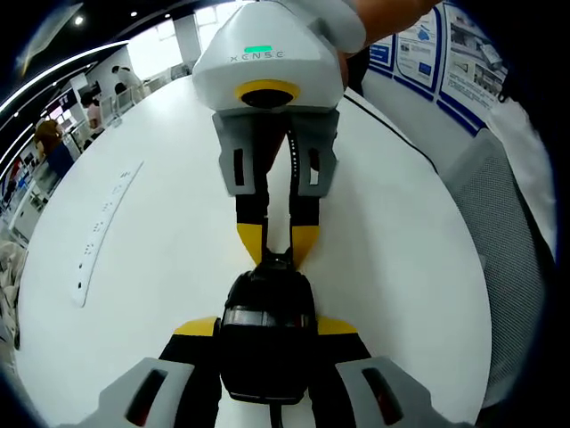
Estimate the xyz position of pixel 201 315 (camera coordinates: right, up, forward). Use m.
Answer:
(-0.065, -0.080, 0.148)

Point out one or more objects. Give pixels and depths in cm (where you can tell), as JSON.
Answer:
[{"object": "black tape measure", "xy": [268, 342], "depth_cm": 6.5}, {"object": "grey mesh chair", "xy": [499, 232]}]

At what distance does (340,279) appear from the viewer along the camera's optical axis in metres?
0.162

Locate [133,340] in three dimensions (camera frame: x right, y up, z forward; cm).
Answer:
(-14.6, -11.9, 12.8)

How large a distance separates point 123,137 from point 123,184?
346 millimetres

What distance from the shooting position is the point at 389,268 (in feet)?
0.533

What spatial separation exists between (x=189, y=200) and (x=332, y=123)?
194mm

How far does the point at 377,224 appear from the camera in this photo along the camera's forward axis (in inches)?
7.58

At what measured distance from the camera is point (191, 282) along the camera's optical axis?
16.6 centimetres

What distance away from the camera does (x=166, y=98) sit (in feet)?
2.109

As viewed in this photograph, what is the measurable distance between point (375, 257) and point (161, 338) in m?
0.227

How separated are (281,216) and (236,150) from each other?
98mm

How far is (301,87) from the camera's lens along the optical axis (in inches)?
2.54

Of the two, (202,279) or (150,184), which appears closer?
(202,279)

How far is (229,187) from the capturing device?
134 millimetres

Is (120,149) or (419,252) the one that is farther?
(120,149)

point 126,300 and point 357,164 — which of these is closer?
point 126,300

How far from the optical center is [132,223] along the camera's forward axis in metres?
0.214
